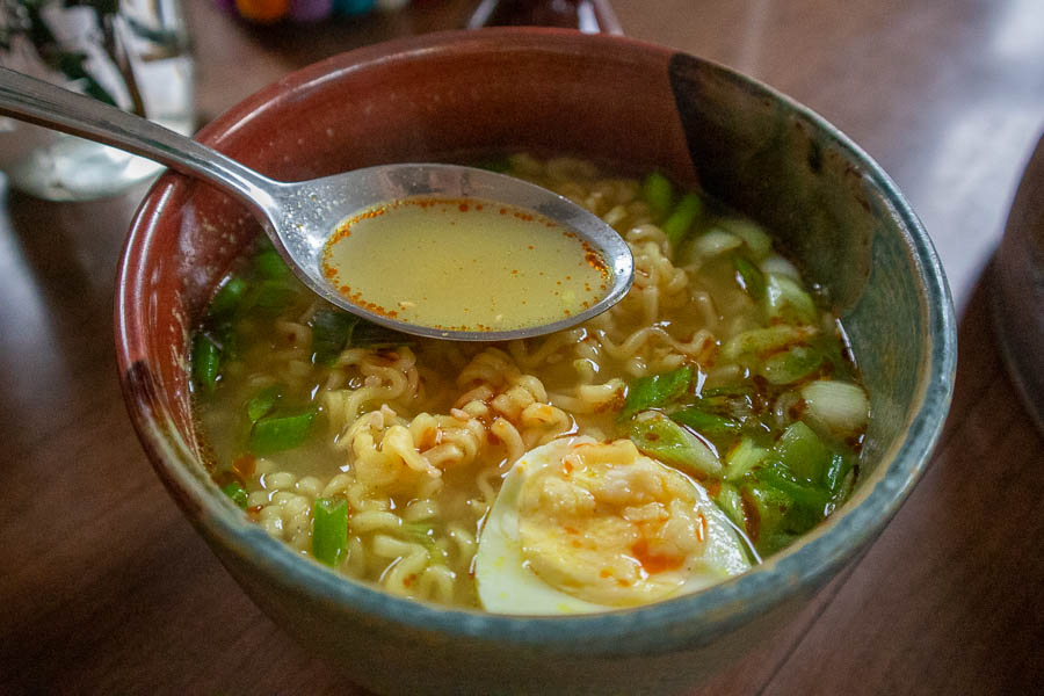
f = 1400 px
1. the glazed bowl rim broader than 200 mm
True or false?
false
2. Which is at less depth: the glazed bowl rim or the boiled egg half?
the glazed bowl rim
